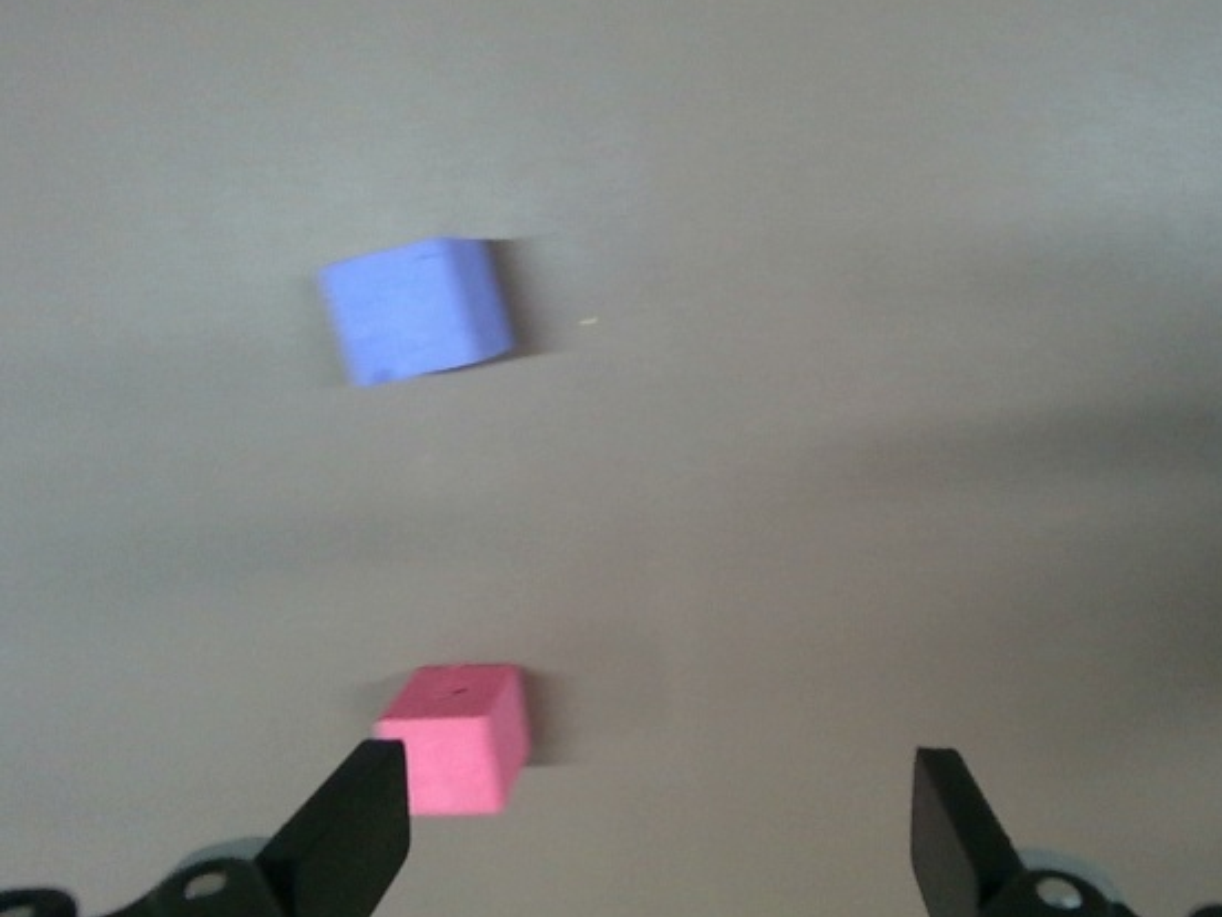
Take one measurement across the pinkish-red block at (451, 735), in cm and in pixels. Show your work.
Real span ≈ 8.1 cm
Opposite edges: (451, 665), (451, 814)
Span in the image = 814 − 665 = 149 px
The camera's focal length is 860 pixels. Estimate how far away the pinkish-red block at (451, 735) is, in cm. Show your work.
Depth = focal length × real span / span in the image = 860 × 8.1 / 149 = 46.8 cm
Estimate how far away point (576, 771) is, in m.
0.524
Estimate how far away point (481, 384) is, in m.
0.464
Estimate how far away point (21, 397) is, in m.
0.479
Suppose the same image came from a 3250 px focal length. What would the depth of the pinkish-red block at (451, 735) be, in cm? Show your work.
Depth = focal length × real span / span in the image = 3250 × 8.1 / 149 = 176.7 cm
